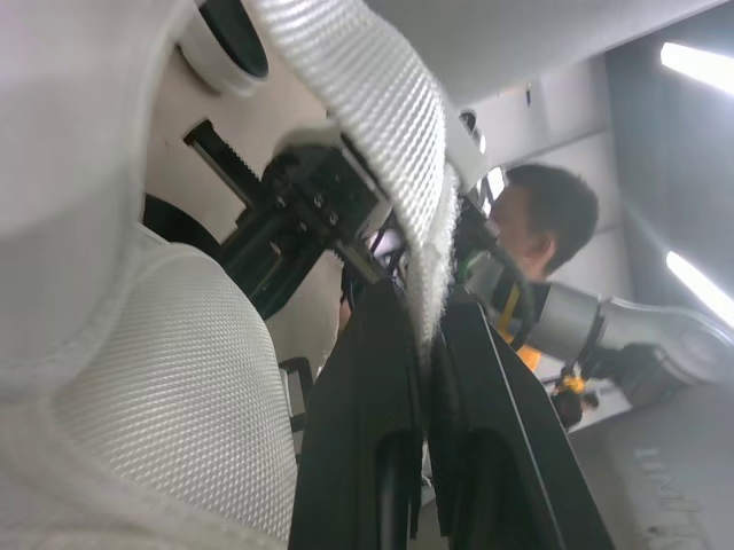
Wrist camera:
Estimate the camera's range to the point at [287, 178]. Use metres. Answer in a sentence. It's about 0.188 metres away.
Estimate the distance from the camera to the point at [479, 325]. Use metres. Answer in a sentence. The depth is 0.068 metres.
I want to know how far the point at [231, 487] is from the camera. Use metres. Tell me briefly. 0.099 metres.
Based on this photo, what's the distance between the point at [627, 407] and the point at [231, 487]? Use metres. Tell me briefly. Roughly 0.300 metres.
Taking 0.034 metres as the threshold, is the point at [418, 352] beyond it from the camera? yes
